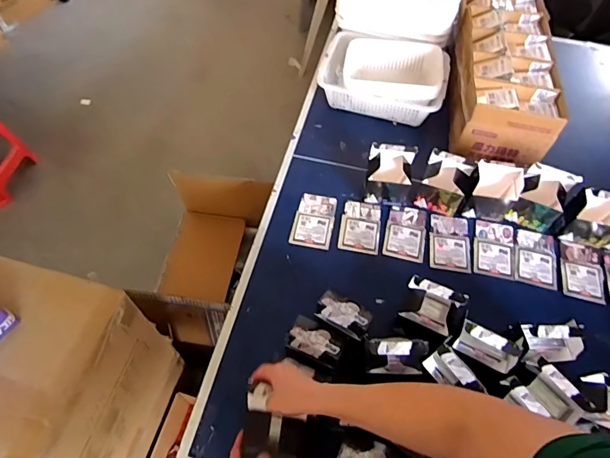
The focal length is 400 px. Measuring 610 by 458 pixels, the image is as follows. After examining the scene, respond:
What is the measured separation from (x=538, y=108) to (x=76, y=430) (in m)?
1.085

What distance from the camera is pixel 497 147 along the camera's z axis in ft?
3.160

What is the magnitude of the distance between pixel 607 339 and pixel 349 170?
2.195 ft

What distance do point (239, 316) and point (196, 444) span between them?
0.237 meters

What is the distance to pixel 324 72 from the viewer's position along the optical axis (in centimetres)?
109.3

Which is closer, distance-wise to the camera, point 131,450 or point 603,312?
point 131,450

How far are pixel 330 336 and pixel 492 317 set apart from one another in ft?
1.079

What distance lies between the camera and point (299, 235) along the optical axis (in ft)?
3.059

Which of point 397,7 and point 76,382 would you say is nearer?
point 76,382

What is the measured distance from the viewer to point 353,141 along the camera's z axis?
1.091 meters

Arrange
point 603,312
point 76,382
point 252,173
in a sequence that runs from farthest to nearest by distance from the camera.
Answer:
point 252,173
point 603,312
point 76,382

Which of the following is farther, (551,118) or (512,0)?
(512,0)

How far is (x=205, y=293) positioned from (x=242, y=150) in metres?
1.261

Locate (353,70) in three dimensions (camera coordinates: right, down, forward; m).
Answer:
(0.137, -0.449, 1.147)

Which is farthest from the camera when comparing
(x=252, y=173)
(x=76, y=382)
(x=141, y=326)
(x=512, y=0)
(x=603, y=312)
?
(x=252, y=173)

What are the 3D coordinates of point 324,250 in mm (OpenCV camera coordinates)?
(43, 49, 916)

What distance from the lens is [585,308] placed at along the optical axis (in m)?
0.848

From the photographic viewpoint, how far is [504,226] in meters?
0.944

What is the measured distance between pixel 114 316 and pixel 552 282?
0.870 meters

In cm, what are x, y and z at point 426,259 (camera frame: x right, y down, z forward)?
(27.5, 6.9, 90.6)

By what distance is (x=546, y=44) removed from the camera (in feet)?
3.323

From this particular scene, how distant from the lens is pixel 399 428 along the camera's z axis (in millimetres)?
481

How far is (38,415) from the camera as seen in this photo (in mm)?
484
